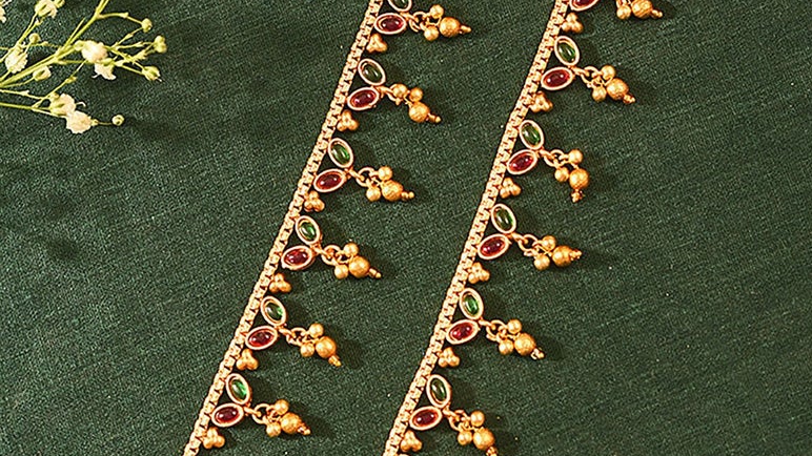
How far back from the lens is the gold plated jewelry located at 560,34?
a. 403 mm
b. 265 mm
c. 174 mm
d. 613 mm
a.

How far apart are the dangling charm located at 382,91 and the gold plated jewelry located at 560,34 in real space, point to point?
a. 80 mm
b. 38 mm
b.

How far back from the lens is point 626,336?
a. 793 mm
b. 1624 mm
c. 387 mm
c.

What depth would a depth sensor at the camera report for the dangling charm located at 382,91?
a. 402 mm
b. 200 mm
a.

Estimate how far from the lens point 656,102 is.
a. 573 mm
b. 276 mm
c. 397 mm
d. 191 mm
c.

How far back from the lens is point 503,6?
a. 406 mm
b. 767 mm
a.

